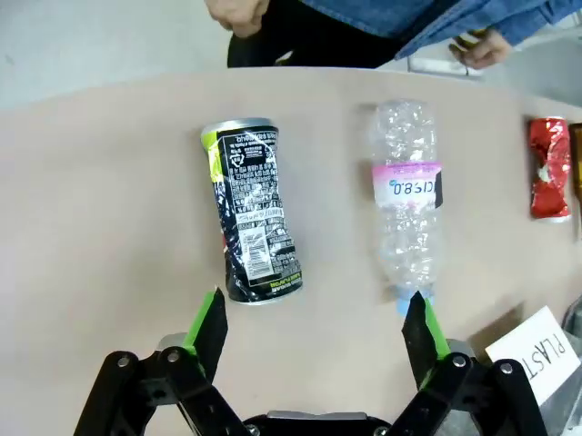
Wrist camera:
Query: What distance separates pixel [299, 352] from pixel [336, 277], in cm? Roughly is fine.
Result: ~7 centimetres
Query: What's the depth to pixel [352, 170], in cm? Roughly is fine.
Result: Around 27 centimetres.
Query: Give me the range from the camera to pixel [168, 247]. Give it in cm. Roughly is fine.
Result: It's 22 centimetres away.
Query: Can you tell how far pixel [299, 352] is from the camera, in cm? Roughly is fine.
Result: It's roughly 26 centimetres from the lens.
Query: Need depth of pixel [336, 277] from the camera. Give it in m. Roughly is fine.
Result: It's roughly 0.27 metres from the lens.
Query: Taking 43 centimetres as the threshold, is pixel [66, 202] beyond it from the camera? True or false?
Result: False
